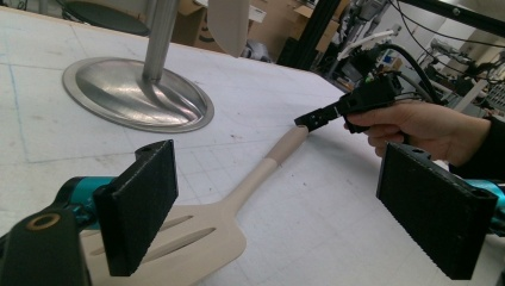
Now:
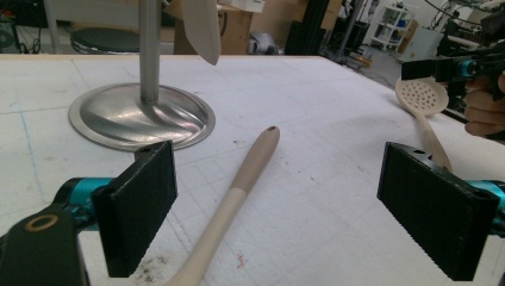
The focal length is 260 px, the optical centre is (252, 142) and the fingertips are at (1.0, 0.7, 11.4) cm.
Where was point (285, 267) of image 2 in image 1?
[276, 265]
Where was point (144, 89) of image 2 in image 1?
[148, 68]
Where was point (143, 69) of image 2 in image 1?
[151, 48]
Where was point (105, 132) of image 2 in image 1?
[101, 103]
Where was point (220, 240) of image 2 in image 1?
[214, 229]
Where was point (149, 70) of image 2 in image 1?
[157, 50]
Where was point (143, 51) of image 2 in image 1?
[155, 31]
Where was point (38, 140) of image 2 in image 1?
[27, 96]
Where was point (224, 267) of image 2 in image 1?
[217, 257]
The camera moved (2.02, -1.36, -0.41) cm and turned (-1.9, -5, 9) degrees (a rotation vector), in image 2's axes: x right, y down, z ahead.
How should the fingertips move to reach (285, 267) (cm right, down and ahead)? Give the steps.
In image 1: (276, 265)
Lens distortion: small
Corrected for the turn = (276, 265) rotated by (1.9, 5, -9) degrees = (317, 249)
Parallax in x = 317 − 285 = 32 px
Pixels from centre = 317 − 252 = 65 px
Depth = (focal length × move right − pixels from centre × move ahead) ÷ parallax = (260 × 2.02 − 65 × (-0.41)) ÷ 32 = (525.2 − (-26.65)) ÷ 32 = 551.85 ÷ 32 = 17.2 cm
Right of the camera = (x − centre x) × depth ÷ focal length = (285 − 252) × 17.2 ÷ 260 = 2.2 cm
Down from the camera = (y − centre y) × depth ÷ focal length = (267 − 142) × 17.2 ÷ 260 = 8.3 cm
Offset = (right, down, depth) − fingertips = (2.2, 8.3, 17.2) − (1.0, 0.7, 11.4) = (1.2, 7.6, 5.8) cm
Between the fingers? no
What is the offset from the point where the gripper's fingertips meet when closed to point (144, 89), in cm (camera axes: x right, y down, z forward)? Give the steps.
In image 1: (148, 68)
Lens distortion: small
Corrected for the turn = (148, 68) rotated by (1.9, 5, -9) degrees = (162, 76)
Parallax in x = 162 − 144 = 18 px
Pixels from centre = 162 − 252 = -90 px
Depth = (focal length × move right − pixels from centre × move ahead) ÷ parallax = (260 × 2.02 − (-90) × (-0.41)) ÷ 18 = (525.2 − 36.9) ÷ 18 = 488.3 ÷ 18 = 27.1 cm
Right of the camera = (x − centre x) × depth ÷ focal length = (144 − 252) × 27.1 ÷ 260 = -11.3 cm
Down from the camera = (y − centre y) × depth ÷ focal length = (89 − 142) × 27.1 ÷ 260 = -5.5 cm
Offset = (right, down, depth) − fingertips = (-11.3, -5.5, 27.1) − (1.0, 0.7, 11.4) = (-12.3, -6.2, 15.7) cm
Between the fingers? no
